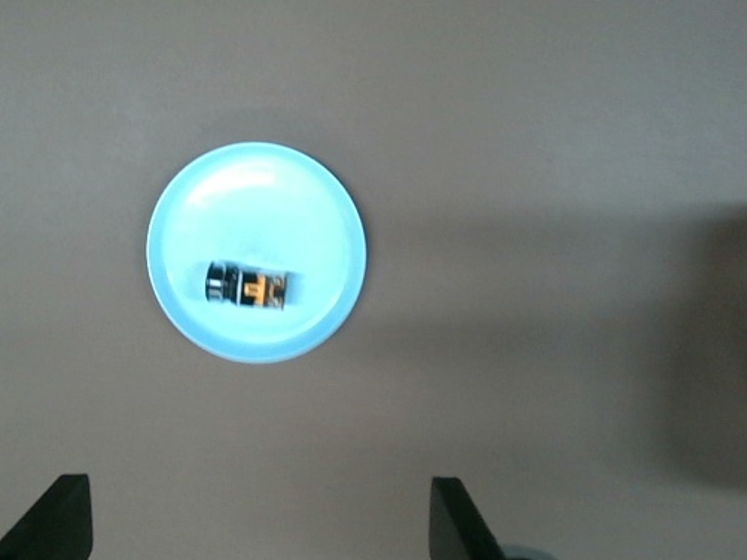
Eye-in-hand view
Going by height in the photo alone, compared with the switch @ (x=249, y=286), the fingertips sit lower.
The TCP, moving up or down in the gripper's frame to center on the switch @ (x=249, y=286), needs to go 38mm up.
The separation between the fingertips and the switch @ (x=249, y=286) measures 317mm.
